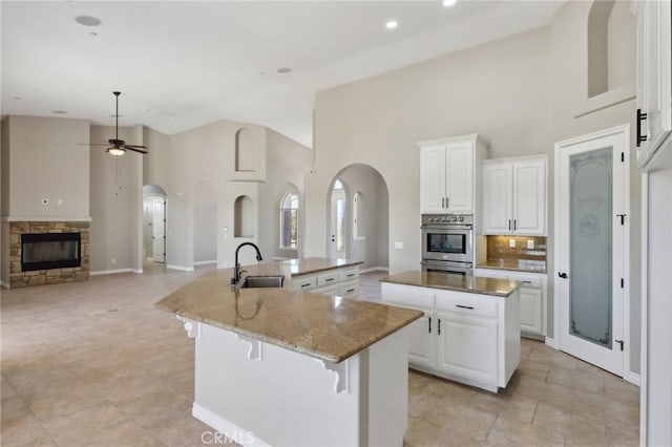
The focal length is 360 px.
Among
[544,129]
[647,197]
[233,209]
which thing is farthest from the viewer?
[233,209]

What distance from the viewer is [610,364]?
352 cm

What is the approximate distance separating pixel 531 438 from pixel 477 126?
399 centimetres

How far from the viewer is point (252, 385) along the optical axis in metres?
2.31

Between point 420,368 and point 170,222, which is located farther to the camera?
point 170,222

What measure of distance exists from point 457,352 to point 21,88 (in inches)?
330

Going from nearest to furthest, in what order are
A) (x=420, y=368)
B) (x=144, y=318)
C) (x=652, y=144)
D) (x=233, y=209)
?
(x=652, y=144) < (x=420, y=368) < (x=144, y=318) < (x=233, y=209)

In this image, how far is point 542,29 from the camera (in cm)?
459

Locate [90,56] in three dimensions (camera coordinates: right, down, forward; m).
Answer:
(-3.67, -2.51, 5.46)

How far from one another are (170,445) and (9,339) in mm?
3647

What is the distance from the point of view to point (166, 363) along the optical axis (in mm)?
3787

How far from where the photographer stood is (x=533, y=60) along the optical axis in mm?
4676

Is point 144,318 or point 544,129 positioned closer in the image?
point 544,129

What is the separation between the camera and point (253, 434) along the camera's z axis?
232cm

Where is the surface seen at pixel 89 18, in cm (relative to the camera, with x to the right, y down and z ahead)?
(-299, -250, 443)

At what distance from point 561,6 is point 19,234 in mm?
10601

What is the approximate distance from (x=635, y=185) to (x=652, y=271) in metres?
1.96

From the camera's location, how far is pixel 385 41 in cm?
524

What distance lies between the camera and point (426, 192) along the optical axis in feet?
16.6

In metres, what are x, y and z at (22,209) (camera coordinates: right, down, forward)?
(-6.87, -0.31, 8.00)

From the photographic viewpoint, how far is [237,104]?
8.23 metres

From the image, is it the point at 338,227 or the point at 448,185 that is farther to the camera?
the point at 338,227

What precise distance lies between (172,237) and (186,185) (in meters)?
1.65
